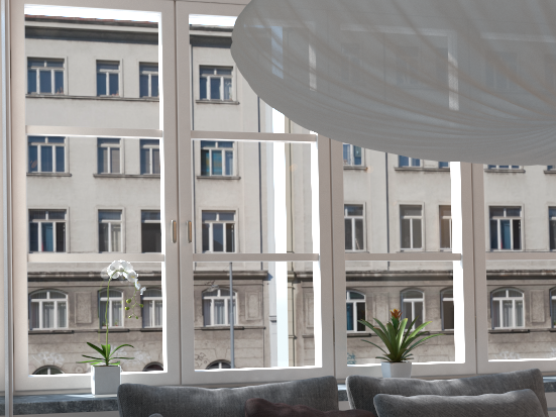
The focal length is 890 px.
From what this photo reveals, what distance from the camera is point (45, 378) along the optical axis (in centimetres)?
358

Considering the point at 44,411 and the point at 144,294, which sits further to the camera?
the point at 144,294

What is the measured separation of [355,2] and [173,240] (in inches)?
100

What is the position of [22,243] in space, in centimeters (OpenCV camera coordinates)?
(-104, 14, 362)

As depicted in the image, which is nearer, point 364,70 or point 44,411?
point 364,70

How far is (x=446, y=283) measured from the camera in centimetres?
5271

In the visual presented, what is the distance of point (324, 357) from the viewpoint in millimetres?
3905

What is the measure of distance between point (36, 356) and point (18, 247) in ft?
188

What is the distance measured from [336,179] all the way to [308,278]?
51.1 m

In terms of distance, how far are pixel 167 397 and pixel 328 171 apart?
54.0 inches

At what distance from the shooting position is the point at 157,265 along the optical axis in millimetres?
58658

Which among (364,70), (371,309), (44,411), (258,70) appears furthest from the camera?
(371,309)

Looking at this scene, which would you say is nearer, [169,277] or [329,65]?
[329,65]

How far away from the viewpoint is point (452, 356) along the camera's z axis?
5184 cm

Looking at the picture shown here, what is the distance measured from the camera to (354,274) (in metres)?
54.2

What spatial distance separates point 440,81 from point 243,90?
58.2m

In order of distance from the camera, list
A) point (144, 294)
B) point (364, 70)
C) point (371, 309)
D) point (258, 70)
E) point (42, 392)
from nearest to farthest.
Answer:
1. point (364, 70)
2. point (258, 70)
3. point (42, 392)
4. point (371, 309)
5. point (144, 294)

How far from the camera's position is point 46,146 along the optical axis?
5992cm

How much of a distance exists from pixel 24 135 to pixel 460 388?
79.7 inches

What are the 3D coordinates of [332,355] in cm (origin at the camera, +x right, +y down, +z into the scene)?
(24, 65, 392)

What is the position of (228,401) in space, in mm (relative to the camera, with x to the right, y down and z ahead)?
(-177, 691, 3152)

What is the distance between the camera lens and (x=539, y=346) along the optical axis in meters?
50.5

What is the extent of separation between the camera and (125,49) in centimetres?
6004
